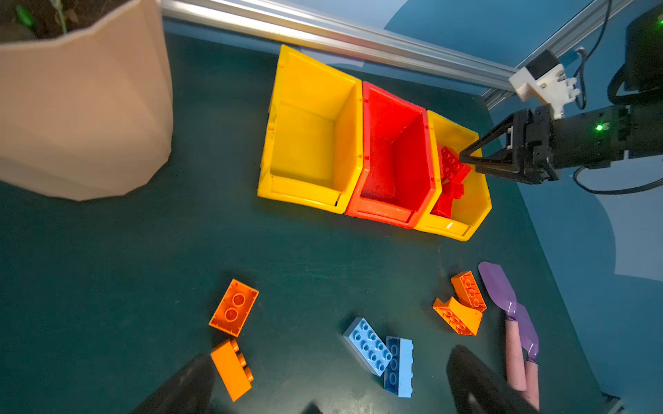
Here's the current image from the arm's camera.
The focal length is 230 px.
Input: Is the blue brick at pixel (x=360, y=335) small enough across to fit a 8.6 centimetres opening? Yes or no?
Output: Yes.
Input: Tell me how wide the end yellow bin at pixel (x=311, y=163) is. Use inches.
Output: 4.7 inches.
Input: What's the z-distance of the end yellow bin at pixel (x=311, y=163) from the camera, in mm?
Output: 354 millimetres.
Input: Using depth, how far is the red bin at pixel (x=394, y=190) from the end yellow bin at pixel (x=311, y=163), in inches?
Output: 6.0 inches.
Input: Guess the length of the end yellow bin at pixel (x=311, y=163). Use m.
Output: 0.182 metres.
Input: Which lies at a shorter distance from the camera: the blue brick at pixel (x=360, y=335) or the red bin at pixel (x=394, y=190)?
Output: The blue brick.
